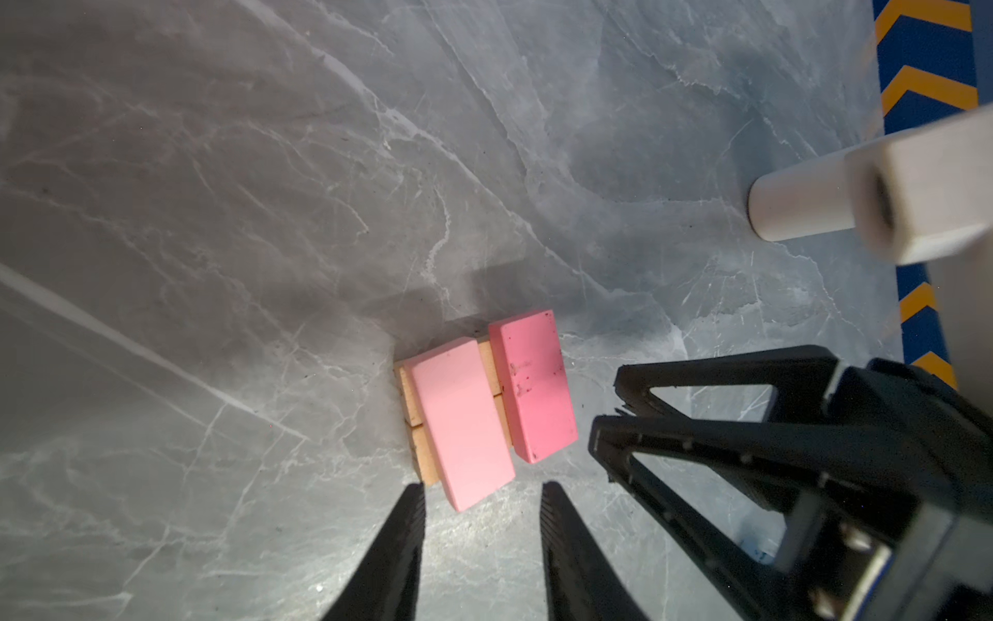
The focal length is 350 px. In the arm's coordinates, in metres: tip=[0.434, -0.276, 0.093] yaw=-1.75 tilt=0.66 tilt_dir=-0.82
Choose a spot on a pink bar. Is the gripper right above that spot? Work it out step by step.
Pink bar: at (525, 335)
Spot straight below the gripper: (425, 443)
Gap right in the image ~ 0.043 m
Gap up in the image ~ 0.041 m
Image right, in the arm's axes = (cos(yaw), sin(yaw)) = (cos(-1.75), sin(-1.75)) = (-0.178, -0.984)
Image up, in the arm's axes = (-sin(yaw), cos(yaw)) = (0.984, -0.178)
Move = gap right * image right + gap up * image up = 0.043 * (-0.178, -0.984) + 0.041 * (0.984, -0.178) = (0.033, -0.050) m
Goal = tip + move = (0.434, -0.276) + (0.033, -0.050) = (0.467, -0.326) m
Length of the move = sqrt(0.033**2 + (-0.050)**2) = 0.060 m
Lined up (within 0.02 m)? 0.060 >= 0.02, so no
